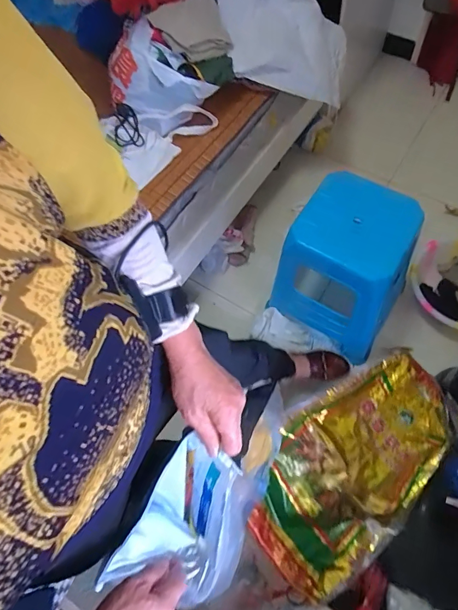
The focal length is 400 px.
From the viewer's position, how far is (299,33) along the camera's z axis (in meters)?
1.227

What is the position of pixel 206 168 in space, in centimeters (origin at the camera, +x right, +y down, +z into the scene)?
(-6.8, -41.3, 116.7)

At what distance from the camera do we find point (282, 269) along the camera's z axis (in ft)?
3.864

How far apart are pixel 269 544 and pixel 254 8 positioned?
5.291 feet

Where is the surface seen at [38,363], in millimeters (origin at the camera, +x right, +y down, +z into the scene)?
(-109, 32, 242)

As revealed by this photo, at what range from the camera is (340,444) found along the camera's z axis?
1148mm

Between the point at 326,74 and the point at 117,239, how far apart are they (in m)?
1.223

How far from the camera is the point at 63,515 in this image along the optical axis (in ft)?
0.951

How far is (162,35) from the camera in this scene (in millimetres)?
1089

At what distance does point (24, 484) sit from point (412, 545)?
127.5 centimetres

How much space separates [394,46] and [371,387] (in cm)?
198.7

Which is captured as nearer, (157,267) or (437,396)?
(157,267)

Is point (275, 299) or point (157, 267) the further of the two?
point (275, 299)

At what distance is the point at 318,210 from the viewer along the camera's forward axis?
1038 millimetres

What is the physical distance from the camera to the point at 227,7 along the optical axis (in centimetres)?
124.9

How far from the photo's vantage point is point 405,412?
1.236 m

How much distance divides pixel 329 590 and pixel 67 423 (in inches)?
40.64

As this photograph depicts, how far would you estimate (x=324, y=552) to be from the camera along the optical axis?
1.080 meters

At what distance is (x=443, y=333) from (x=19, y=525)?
4.328 feet

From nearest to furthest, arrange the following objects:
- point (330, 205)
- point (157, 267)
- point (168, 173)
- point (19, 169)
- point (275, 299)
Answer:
point (19, 169) → point (157, 267) → point (330, 205) → point (168, 173) → point (275, 299)

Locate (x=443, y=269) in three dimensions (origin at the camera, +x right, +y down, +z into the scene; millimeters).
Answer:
(810, -137, 1440)

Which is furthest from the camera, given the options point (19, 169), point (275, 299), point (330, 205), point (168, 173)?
point (275, 299)

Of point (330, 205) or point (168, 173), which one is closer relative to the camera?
point (330, 205)
